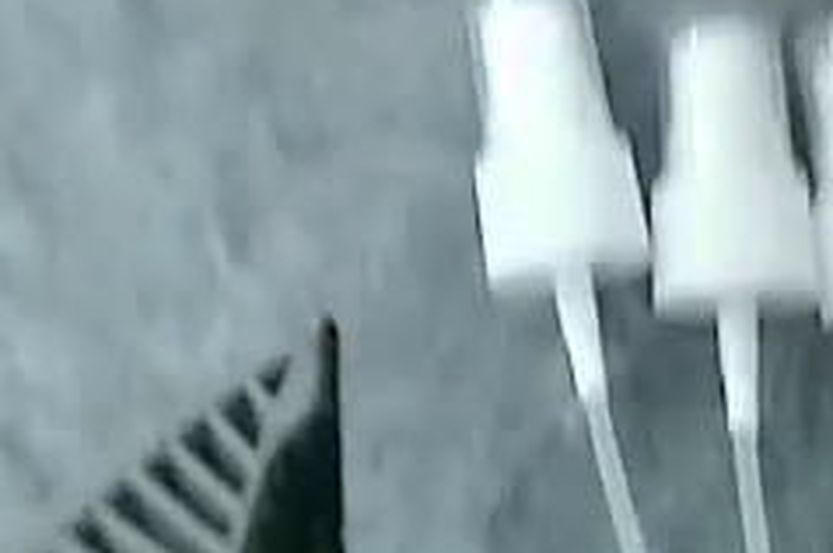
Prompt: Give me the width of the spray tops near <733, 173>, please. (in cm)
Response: That'd be about 2 centimetres.

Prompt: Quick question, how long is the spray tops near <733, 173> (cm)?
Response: Approximately 4 centimetres.

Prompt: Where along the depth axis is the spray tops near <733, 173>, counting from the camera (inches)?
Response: Roughly 8 inches from the viewpoint.

